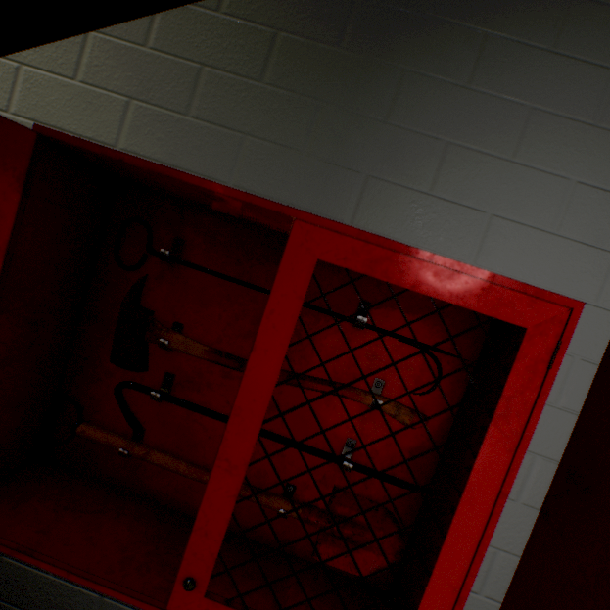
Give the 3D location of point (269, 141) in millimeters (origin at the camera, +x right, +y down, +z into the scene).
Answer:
(-113, -522, 1006)

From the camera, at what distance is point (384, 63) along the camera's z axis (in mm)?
975

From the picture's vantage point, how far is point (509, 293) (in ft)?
2.24

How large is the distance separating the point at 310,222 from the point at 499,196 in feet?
2.16

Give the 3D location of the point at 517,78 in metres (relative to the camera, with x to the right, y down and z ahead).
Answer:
(0.64, -0.68, 0.95)

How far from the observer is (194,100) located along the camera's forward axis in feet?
3.34

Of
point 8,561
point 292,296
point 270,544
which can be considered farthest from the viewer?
point 8,561

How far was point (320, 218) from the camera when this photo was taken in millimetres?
704

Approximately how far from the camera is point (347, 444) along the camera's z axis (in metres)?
1.01

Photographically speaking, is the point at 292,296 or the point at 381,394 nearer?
the point at 292,296

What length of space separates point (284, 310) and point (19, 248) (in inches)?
27.0

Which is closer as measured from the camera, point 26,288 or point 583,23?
point 26,288

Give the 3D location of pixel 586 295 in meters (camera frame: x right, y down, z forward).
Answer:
(0.86, -0.03, 0.96)

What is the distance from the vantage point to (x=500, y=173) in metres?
0.96

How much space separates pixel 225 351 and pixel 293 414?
0.99 ft

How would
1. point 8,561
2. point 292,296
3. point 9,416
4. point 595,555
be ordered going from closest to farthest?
point 292,296 → point 595,555 → point 9,416 → point 8,561

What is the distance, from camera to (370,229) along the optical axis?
3.27 feet

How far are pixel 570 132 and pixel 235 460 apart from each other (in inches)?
52.1

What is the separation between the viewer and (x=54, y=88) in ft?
3.44

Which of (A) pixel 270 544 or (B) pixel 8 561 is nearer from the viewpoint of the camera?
(A) pixel 270 544

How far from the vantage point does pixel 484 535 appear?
0.71 meters

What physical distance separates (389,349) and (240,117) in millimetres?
882

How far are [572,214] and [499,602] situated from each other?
1254 mm
